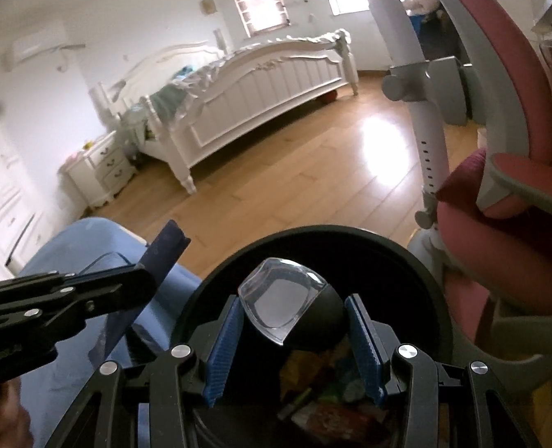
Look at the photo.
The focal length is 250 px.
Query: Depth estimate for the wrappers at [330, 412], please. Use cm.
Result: about 30.5 cm
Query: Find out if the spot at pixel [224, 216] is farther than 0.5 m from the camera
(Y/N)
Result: Y
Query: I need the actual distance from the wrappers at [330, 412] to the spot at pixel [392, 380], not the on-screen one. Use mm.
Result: about 346 mm
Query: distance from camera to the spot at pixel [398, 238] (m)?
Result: about 0.780 m
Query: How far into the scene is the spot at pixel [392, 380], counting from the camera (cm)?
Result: about 6.1 cm
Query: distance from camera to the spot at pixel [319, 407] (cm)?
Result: about 31.7 cm
